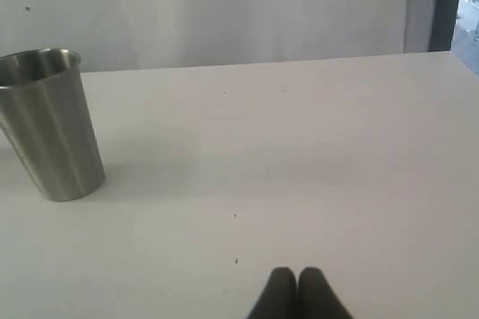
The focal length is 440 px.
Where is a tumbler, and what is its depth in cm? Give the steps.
Position in the image: (49, 125)
Endpoints: (31, 50), (63, 201)
Apparent span = sqrt((63 - 31)**2 + (201 - 50)**2) = 154 px
Real span ~ 14.6 cm
Distance = focal length * real span / apparent span = 440 * 14.6 / 154 = 41.7 cm
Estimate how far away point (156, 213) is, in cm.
41.6
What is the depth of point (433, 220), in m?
0.394
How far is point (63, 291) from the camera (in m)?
0.340
